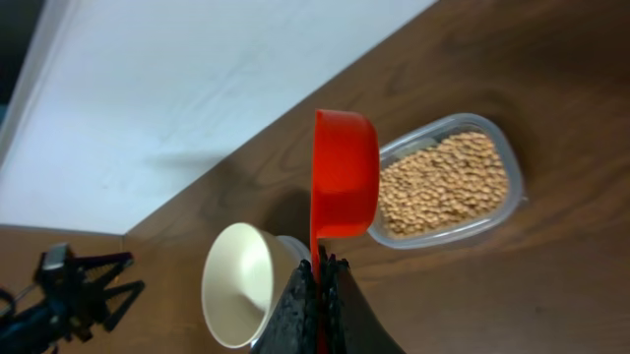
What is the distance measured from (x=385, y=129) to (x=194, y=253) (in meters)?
0.53

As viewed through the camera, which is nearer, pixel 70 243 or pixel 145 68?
pixel 145 68

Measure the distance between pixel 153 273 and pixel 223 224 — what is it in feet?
1.12

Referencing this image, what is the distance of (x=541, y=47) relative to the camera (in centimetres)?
34.7

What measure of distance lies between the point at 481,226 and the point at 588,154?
127 mm

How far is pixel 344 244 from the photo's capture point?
46.4 cm

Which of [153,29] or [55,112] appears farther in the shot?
[55,112]

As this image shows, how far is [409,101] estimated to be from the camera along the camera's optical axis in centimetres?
44.6

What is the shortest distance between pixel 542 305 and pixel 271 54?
1.527ft

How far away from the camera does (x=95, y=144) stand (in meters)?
0.64

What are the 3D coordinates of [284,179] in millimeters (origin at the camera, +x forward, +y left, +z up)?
(585, 49, -7)

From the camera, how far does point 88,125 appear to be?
22.94 inches

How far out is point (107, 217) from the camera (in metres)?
0.95

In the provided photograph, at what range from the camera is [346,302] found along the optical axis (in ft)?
0.24

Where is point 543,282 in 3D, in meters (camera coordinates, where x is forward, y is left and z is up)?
(0.299, -0.219, -0.101)

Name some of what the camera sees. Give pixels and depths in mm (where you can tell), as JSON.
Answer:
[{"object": "beans", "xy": [443, 187], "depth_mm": 328}, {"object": "clear tub", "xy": [514, 193]}, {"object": "red scoop", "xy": [345, 177], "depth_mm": 100}]

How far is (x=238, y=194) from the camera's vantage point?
676 mm
